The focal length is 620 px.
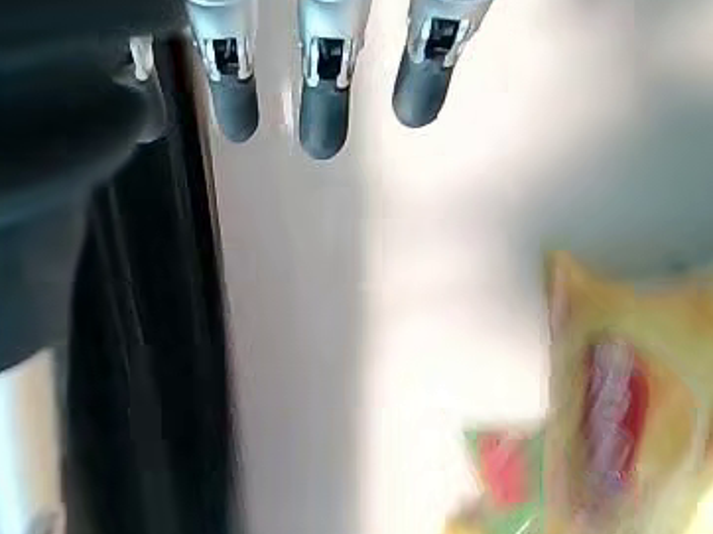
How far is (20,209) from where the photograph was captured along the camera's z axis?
5.7 centimetres

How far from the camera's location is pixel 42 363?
72mm

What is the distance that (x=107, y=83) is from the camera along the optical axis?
0.063 meters

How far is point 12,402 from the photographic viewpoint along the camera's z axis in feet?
0.226

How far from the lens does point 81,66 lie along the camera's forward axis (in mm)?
59

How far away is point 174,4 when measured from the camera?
0.207 feet

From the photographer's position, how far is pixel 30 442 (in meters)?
0.073
